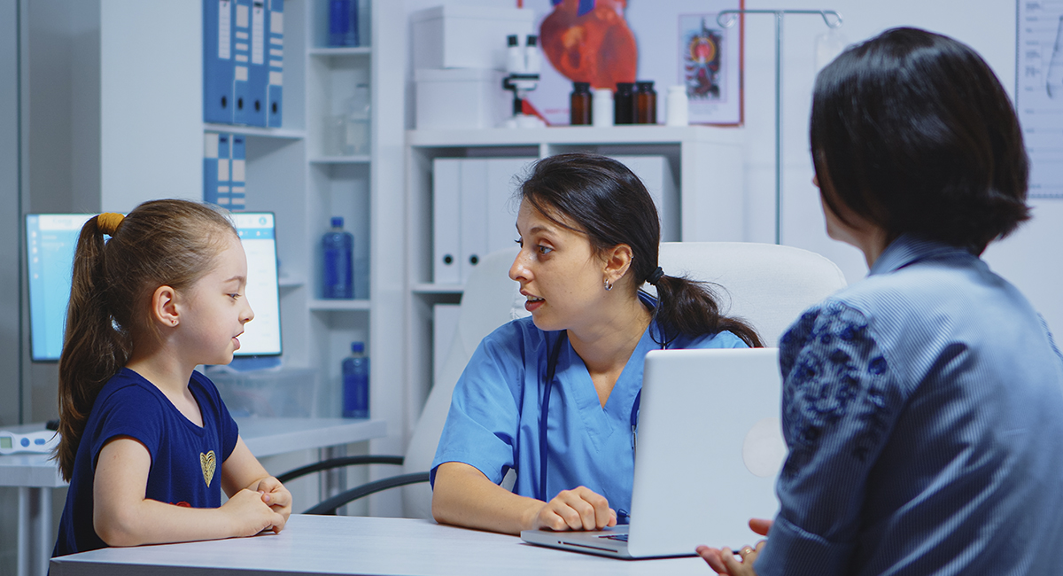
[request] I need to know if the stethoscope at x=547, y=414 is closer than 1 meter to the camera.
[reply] No.
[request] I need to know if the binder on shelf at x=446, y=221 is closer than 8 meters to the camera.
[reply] Yes.
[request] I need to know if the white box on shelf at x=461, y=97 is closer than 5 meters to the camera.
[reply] Yes.
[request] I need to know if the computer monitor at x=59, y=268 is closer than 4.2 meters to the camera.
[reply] Yes.
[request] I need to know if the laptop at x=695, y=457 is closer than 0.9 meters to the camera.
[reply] No.
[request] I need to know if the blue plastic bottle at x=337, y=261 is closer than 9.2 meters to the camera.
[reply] Yes.
